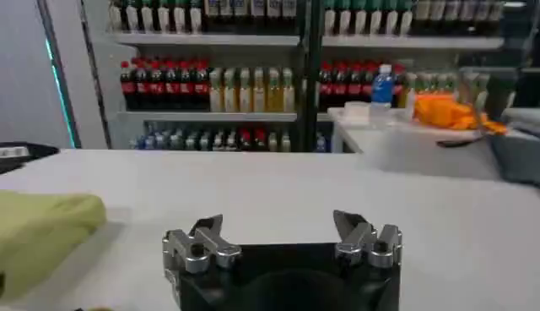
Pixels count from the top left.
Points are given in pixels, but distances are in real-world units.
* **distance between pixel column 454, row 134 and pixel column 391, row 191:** 0.53 m
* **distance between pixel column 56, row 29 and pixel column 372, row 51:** 2.02 m
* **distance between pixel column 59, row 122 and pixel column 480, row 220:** 2.50 m
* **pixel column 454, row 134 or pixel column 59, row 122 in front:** pixel column 454, row 134
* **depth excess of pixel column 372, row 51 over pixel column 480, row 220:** 1.14 m
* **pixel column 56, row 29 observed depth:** 1.82 m
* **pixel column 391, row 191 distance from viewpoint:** 0.53 m
